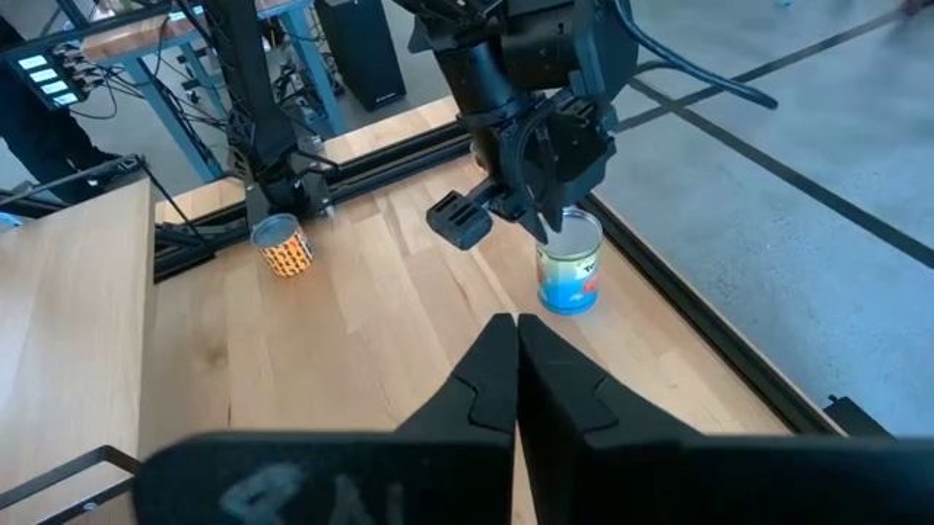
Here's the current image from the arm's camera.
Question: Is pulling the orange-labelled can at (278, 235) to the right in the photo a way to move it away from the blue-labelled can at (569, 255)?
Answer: no

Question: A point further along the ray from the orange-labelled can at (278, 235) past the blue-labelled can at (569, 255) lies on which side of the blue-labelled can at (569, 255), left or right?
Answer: right

